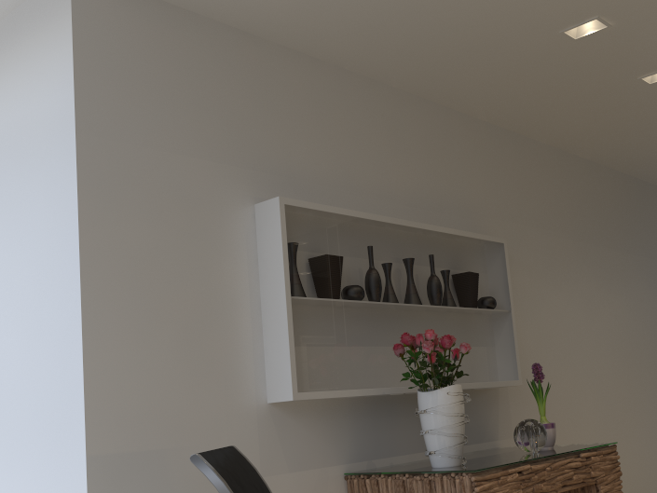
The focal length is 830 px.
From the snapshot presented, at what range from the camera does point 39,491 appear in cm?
327

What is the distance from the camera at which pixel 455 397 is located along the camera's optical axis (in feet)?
12.4

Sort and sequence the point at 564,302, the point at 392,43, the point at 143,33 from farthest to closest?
the point at 564,302 > the point at 392,43 > the point at 143,33

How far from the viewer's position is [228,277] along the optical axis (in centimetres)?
371

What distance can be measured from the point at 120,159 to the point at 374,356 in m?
1.51

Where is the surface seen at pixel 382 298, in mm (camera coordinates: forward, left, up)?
(4174, -275, -265)

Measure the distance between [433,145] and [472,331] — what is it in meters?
1.18

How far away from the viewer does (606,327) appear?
6314mm

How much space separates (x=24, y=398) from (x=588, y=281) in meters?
4.30

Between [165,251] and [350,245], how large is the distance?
98 cm

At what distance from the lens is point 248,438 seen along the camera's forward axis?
11.8 ft

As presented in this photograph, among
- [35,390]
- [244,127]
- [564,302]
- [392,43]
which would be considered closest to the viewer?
[35,390]

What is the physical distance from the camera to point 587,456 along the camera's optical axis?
4.16 meters

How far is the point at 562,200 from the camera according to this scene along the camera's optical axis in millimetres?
6168

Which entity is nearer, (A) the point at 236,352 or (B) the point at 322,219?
(A) the point at 236,352

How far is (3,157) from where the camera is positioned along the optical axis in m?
3.73

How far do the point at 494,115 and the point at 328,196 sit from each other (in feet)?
5.63

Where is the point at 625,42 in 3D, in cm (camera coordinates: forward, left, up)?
(446, -162, 111)

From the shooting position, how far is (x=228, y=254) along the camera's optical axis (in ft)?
12.2

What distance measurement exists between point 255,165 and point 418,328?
122cm

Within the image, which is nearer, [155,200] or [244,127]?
[155,200]

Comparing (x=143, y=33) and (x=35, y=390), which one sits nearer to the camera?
(x=35, y=390)

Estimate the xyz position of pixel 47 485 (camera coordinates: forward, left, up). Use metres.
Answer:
(3.24, 1.09, -0.92)
